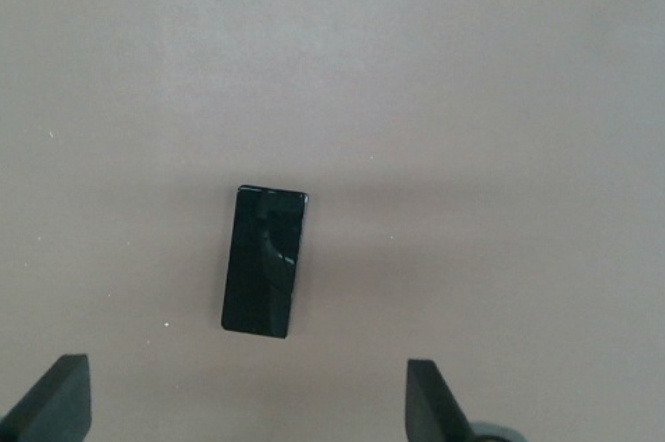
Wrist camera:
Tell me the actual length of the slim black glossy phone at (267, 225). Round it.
roughly 6 inches
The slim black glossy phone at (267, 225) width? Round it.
roughly 3 inches
